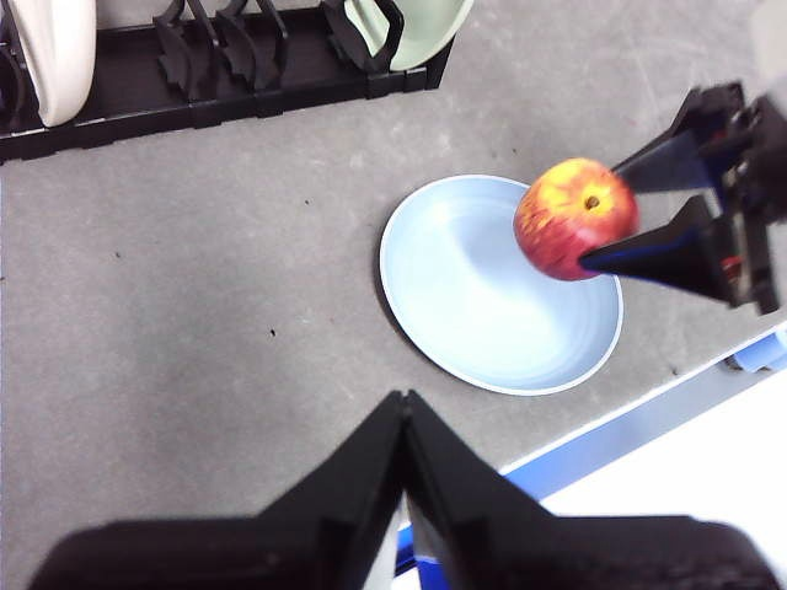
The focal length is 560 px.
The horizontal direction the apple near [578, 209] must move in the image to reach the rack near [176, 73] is left.
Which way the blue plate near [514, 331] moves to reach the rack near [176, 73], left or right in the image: left.
